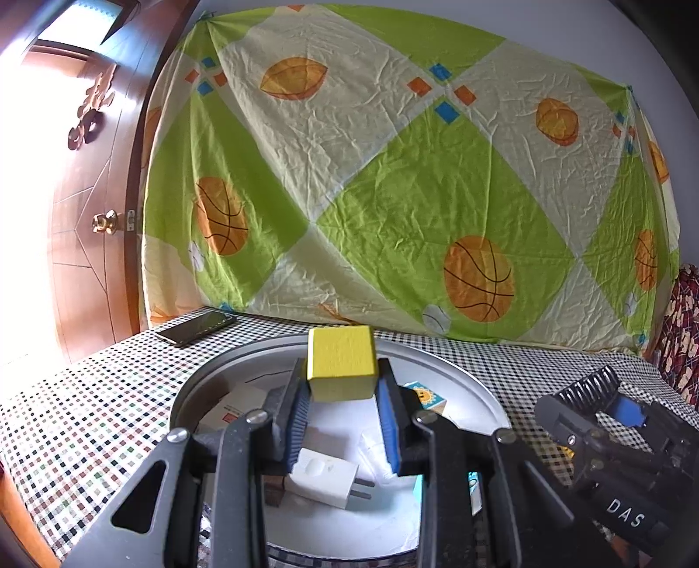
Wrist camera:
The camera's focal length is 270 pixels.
Question: Is point (172, 371) further away from the camera than the round metal tray at (458, 371)?
Answer: Yes

Question: How much depth separates the yellow block at (340, 369) from point (453, 272)?
Answer: Around 34.1 cm

Question: Give me the depth of point (545, 249).
Answer: Around 40.1 cm

Question: how far between the round metal tray at (458, 371) and the yellow block at (340, 369)
Answer: Around 19.5 cm

